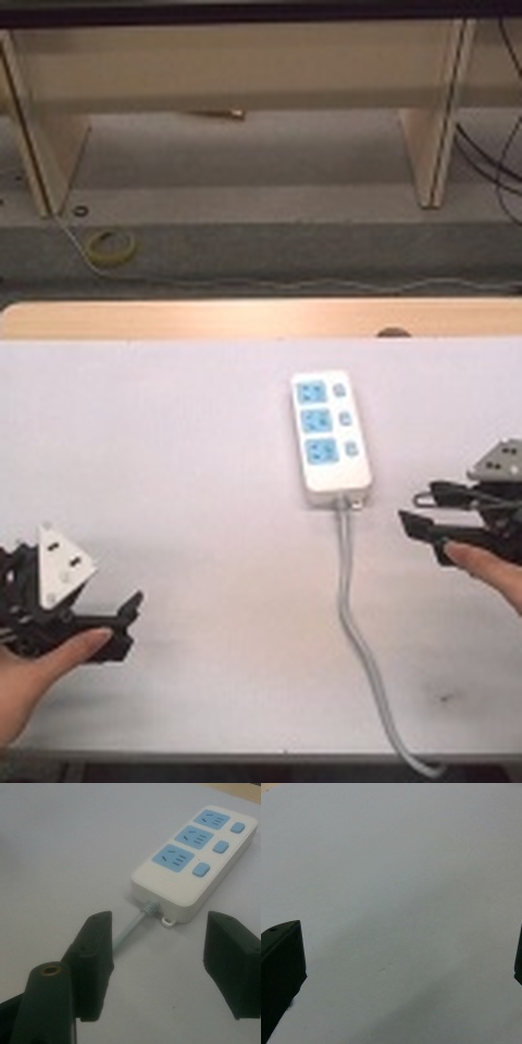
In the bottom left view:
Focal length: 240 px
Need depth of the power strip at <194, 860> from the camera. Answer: about 0.24 m
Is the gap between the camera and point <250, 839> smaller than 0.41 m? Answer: yes
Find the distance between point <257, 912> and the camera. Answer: about 0.23 m
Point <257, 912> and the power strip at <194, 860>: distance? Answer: about 0.08 m
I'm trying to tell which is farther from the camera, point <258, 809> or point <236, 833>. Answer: point <258, 809>
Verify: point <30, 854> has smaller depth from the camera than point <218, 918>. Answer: no
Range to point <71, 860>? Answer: about 0.30 m
